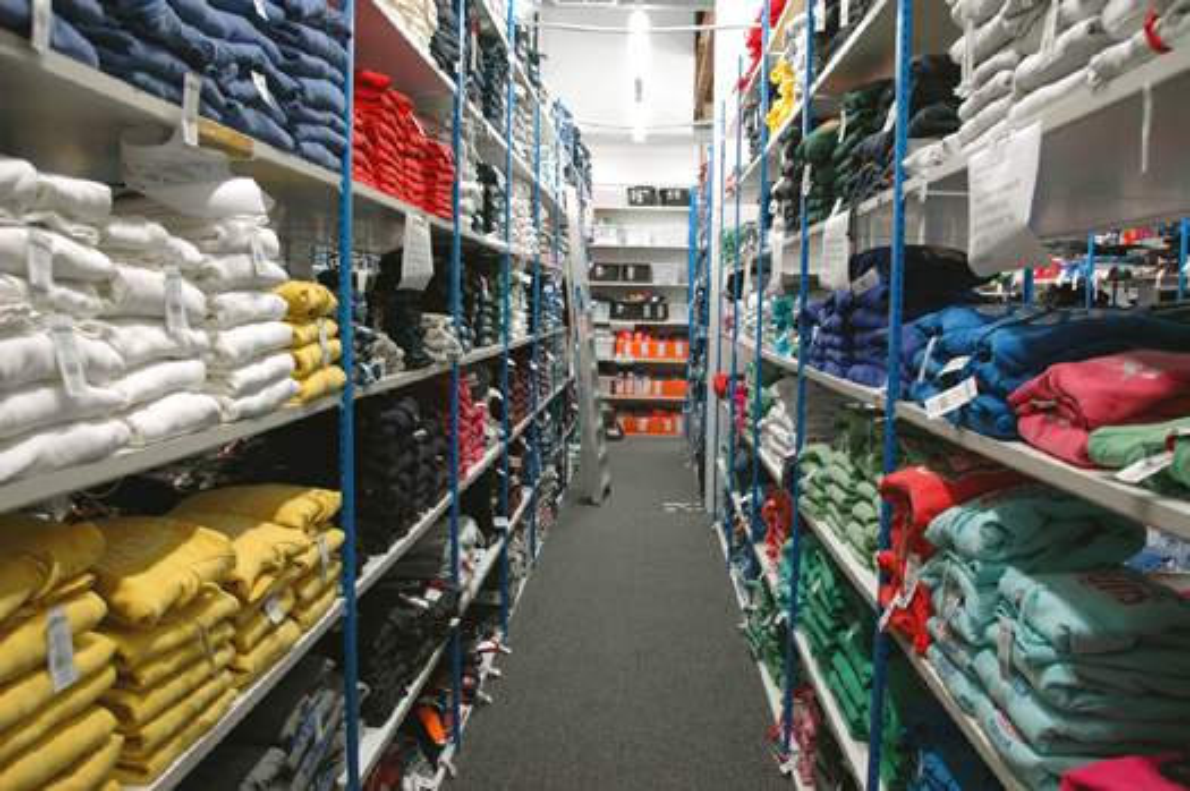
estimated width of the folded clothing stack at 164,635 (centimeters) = 22.8
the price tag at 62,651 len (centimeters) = 9.8
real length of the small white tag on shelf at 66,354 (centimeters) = 10.0
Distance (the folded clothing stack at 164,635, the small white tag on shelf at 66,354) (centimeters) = 43.8
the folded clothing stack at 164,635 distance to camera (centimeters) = 119.7
